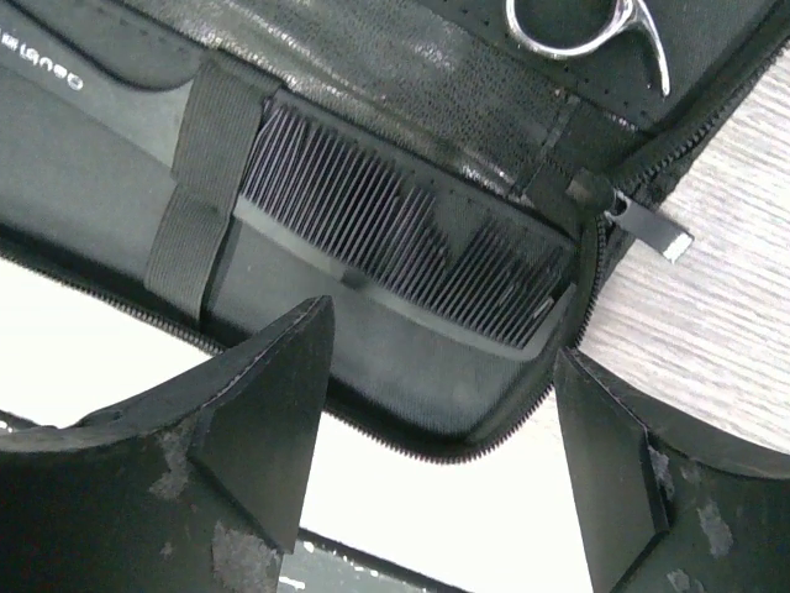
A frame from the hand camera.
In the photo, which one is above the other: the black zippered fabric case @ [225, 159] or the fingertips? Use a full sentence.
The black zippered fabric case @ [225, 159] appears above the fingertips in the photo.

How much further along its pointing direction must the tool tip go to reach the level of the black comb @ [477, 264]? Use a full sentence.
Along where the gripper points, the separation between its tips and the black comb is 1.8 cm.

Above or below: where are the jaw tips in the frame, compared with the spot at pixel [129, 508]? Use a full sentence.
The jaw tips appear above the spot at pixel [129, 508] in the frame.

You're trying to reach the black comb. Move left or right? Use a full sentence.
Relative to the end effector, the black comb falls on the right.

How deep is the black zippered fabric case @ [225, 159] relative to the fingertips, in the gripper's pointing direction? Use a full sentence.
Along the gripper's pointing direction, the black zippered fabric case lies ahead of the fingertips by 3.7 cm.

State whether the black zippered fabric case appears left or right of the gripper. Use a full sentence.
With the gripper as reference, the black zippered fabric case sits to the left.

